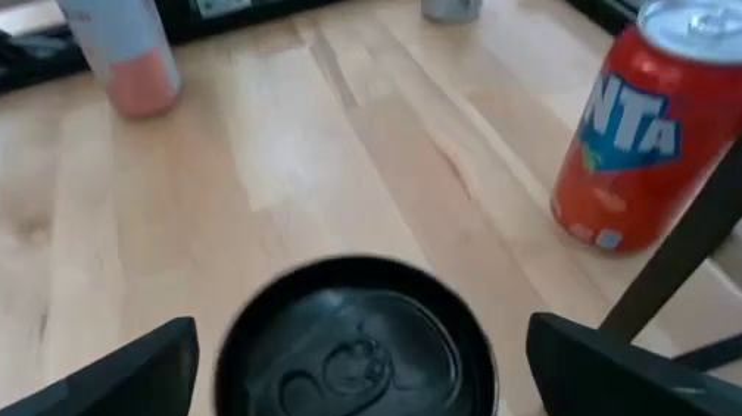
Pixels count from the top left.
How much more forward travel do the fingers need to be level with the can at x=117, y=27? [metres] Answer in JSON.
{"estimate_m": 0.290}
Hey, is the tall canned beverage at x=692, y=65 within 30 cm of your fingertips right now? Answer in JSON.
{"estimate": true}
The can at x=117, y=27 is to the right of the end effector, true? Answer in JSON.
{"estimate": false}
